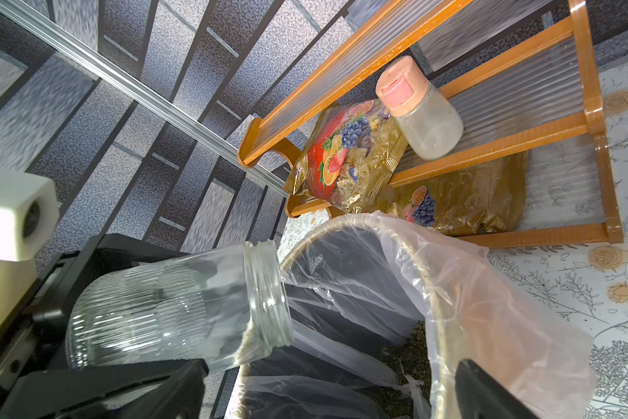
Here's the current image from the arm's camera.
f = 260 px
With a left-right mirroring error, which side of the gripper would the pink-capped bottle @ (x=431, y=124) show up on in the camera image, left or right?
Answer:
left
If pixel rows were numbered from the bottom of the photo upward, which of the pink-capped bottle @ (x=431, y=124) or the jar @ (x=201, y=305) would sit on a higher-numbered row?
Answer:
the pink-capped bottle
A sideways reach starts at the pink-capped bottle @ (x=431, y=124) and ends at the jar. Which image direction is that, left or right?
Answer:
left
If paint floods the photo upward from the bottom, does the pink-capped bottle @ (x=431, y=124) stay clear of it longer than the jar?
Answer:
yes
